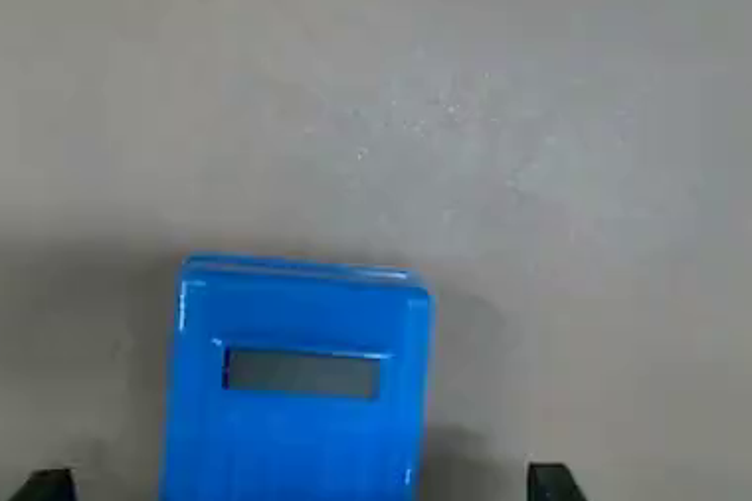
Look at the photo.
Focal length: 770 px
Prompt: Where does the blue eraser at [291, 460] sit laterally compared with the fingertips? (in centimeters)
Response: Left: 0.3 centimetres

Prompt: The blue eraser at [291, 460] is how far from the camera? (in centimeters)
Response: 15.2 centimetres

Prompt: Where does the blue eraser at [291, 460] lie vertically with respect to the gripper's line of approach, according to the wrist camera? (in centimeters)
Response: Up: 0.4 centimetres

